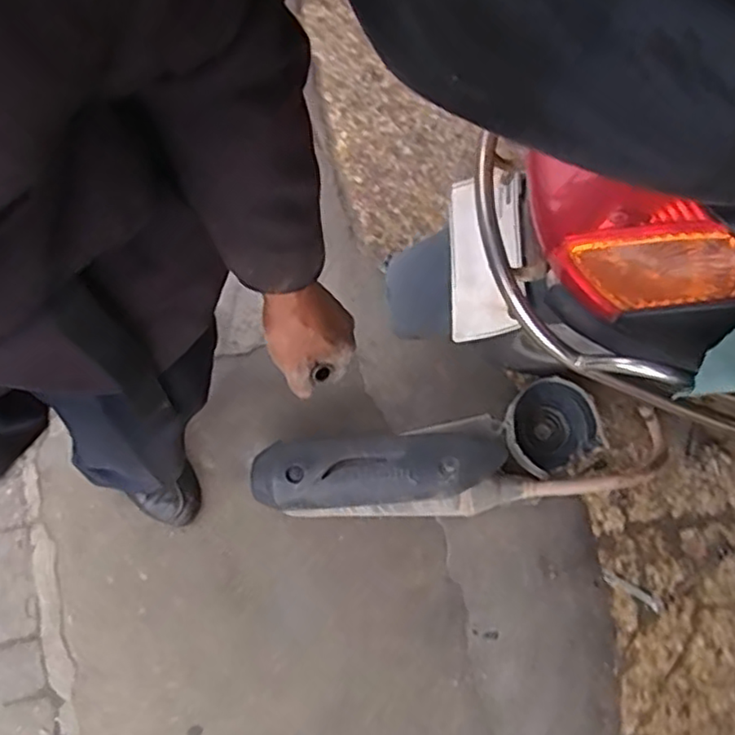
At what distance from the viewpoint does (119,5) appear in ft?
0.53

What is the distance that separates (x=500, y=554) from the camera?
1150 millimetres

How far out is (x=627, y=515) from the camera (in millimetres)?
1186

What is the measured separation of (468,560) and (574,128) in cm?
95.1

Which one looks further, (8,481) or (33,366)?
(8,481)

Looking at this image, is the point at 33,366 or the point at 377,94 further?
the point at 377,94

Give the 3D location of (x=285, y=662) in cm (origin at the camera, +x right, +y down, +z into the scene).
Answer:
(-14.3, 51.6, 113.3)

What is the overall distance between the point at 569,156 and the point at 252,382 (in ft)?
3.14

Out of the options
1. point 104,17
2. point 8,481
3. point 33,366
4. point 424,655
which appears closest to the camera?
point 104,17

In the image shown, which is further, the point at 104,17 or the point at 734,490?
the point at 734,490

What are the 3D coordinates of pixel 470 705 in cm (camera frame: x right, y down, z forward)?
(17.4, 57.0, 109.4)

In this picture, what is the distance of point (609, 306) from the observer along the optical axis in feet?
1.91

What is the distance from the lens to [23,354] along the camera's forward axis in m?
0.45

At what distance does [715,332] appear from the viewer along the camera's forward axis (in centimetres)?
57.5

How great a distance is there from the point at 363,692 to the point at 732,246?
3.058 ft

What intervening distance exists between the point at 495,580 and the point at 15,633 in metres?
0.89

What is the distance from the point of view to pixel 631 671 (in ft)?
3.65

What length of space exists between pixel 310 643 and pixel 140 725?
33.9cm

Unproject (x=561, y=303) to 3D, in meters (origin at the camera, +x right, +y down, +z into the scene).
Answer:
(0.188, -0.062, 0.630)

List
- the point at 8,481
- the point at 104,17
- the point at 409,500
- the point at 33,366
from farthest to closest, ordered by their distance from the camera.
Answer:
the point at 8,481 > the point at 409,500 > the point at 33,366 > the point at 104,17

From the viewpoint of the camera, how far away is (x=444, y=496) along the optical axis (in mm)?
1023

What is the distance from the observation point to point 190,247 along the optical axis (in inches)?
20.18

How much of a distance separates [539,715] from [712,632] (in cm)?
34.6
